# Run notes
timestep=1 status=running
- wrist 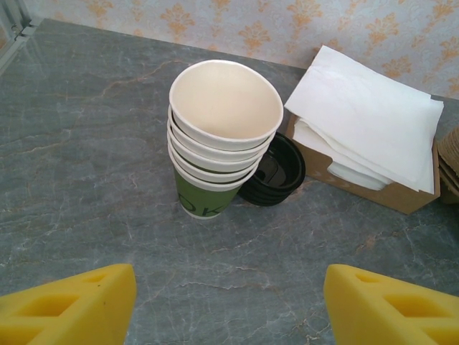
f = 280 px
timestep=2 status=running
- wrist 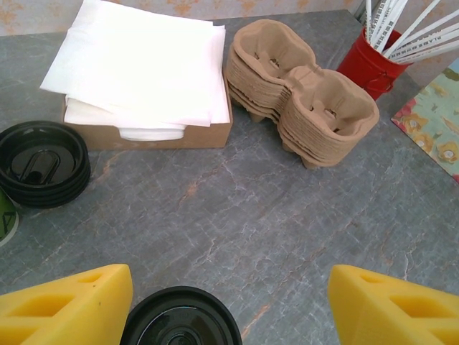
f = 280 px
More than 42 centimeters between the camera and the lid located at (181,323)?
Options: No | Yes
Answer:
No
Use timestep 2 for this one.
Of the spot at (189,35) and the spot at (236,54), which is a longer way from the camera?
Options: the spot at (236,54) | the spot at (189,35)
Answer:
the spot at (189,35)
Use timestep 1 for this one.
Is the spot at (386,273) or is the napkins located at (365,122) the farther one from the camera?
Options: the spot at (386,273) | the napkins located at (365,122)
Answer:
the napkins located at (365,122)
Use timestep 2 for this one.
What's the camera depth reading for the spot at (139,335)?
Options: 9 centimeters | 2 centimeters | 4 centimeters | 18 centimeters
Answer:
18 centimeters
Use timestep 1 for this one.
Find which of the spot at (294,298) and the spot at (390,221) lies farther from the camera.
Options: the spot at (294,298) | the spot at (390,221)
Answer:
the spot at (390,221)
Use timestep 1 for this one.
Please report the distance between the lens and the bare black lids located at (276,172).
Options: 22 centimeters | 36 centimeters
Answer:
36 centimeters
